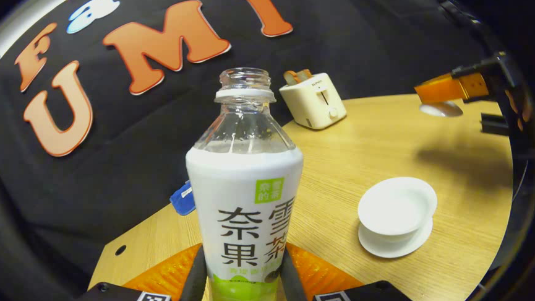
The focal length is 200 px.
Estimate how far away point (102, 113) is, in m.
0.51
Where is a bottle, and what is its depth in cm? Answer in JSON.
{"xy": [245, 160], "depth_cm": 7.6}
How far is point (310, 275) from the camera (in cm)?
8.9
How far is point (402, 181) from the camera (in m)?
0.17
